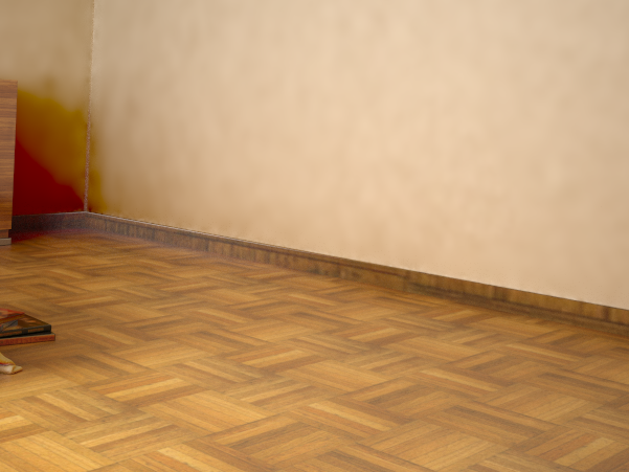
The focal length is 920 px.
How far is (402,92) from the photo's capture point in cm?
419

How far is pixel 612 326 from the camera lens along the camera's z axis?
365 cm

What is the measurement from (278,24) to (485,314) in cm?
182

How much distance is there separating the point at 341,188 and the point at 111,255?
1277 millimetres

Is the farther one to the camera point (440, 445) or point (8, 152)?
point (8, 152)

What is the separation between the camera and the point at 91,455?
215 centimetres

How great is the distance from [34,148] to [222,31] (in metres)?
1.46

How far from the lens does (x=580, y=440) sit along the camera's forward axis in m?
2.45

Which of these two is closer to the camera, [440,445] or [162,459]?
[162,459]

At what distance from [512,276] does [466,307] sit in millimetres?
233

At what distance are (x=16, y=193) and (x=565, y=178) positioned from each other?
3280 millimetres

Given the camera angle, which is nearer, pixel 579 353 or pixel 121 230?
pixel 579 353

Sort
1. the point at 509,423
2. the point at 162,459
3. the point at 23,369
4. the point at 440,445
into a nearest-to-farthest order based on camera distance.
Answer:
1. the point at 162,459
2. the point at 440,445
3. the point at 509,423
4. the point at 23,369

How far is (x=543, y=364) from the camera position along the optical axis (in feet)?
10.3

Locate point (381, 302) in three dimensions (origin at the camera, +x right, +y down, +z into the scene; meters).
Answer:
(0.28, 0.27, 3.98)

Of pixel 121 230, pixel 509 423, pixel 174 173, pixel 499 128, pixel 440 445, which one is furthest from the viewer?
pixel 121 230

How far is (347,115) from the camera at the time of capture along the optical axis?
4.41 metres

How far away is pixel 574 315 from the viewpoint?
12.3 ft

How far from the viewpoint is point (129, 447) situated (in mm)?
2212

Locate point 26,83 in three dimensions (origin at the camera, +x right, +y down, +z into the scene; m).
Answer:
(-1.73, -0.91, 5.41)

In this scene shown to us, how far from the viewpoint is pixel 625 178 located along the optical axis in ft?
11.7

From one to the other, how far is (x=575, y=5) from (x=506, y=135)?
1.96 ft

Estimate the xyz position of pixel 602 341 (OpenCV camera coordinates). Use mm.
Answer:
(1036, 371, 3509)
